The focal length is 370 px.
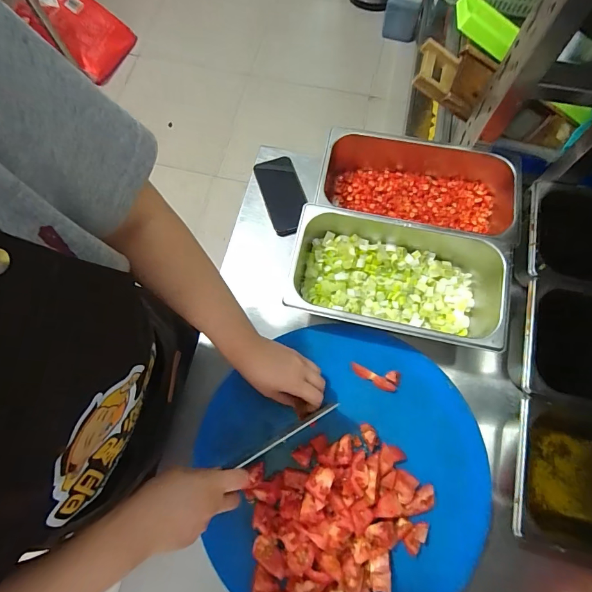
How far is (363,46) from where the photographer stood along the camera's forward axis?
1846 mm

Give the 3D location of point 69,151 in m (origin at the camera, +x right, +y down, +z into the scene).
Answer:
(-0.158, -0.101, 0.256)

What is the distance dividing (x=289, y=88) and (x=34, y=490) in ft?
6.861

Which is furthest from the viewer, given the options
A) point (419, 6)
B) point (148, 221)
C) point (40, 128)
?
point (419, 6)

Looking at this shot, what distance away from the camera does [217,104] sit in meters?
2.247

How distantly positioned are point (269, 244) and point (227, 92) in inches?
74.85

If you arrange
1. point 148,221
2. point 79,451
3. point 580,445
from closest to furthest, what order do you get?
point 79,451
point 148,221
point 580,445

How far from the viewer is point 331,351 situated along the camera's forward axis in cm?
57.0

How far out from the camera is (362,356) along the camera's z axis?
0.566m

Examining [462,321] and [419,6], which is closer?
[462,321]

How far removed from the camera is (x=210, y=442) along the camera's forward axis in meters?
0.539

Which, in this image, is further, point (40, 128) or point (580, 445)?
point (580, 445)

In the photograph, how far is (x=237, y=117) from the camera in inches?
87.91

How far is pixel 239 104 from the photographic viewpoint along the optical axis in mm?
2184

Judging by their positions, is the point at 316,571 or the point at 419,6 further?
the point at 419,6

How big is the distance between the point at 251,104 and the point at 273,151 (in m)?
1.667

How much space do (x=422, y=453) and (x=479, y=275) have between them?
0.312 meters

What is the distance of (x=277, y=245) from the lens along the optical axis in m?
0.674

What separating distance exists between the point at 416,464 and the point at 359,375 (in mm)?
148

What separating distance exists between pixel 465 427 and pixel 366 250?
1.019ft

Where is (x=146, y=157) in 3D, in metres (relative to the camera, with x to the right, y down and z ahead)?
(-0.130, -0.120, 0.319)

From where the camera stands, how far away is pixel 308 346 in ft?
1.886

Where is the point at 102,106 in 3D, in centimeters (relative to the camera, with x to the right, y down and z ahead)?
(-14.6, -14.3, 27.6)
